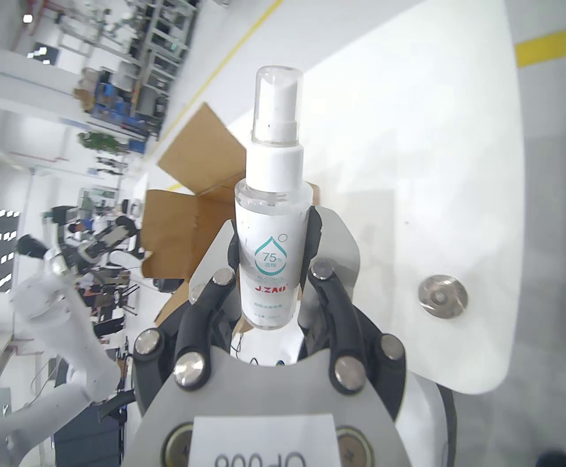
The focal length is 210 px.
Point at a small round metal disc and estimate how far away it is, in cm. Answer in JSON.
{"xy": [442, 296], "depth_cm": 26.3}
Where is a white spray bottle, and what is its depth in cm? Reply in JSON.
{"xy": [271, 208], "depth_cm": 9.4}
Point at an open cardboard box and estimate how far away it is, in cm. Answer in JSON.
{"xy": [186, 229], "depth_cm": 57.1}
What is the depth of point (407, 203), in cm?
31.7
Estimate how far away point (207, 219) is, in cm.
60.1
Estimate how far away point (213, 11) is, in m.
3.257
